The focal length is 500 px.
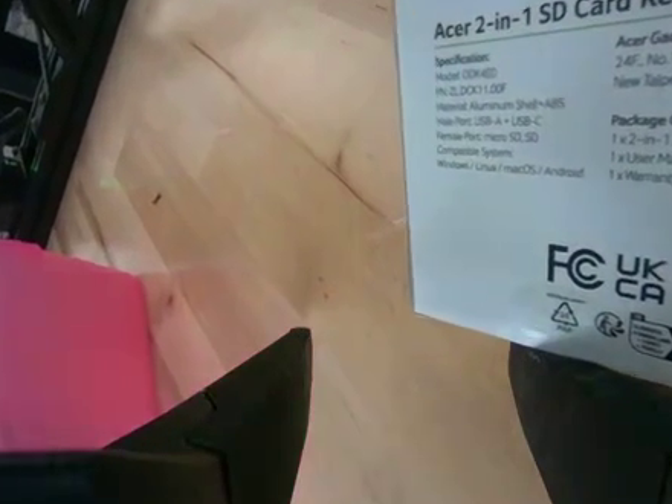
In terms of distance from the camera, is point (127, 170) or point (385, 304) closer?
point (385, 304)

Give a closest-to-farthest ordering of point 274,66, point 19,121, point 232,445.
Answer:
point 232,445 < point 274,66 < point 19,121

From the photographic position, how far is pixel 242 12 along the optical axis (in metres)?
0.224

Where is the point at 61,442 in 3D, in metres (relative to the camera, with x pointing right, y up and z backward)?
(-0.114, -0.079, -0.210)

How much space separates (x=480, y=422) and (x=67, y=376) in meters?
0.193

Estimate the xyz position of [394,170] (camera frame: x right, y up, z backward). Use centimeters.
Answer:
(1.7, 2.3, -14.2)

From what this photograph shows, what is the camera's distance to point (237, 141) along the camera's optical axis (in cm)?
20.9

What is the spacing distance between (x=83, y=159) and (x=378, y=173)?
0.934 ft

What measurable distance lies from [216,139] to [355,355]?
4.98 inches

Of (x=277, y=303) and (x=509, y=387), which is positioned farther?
(x=277, y=303)

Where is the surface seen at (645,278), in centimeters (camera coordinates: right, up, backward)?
(4.8, -0.4, -7.3)

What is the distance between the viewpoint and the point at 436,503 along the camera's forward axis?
11.5 cm

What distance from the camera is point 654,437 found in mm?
59

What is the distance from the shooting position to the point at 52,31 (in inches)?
13.59

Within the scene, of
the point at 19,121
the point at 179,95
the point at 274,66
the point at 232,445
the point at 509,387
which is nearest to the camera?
the point at 232,445

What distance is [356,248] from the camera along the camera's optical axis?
0.149 metres

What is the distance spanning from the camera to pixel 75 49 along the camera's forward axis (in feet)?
1.153

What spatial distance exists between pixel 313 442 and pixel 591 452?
94 millimetres

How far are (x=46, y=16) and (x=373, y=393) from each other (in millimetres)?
349

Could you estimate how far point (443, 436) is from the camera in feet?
0.384

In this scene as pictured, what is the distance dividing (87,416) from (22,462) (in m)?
0.213

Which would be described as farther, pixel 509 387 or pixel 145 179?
pixel 145 179

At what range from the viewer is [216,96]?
229mm
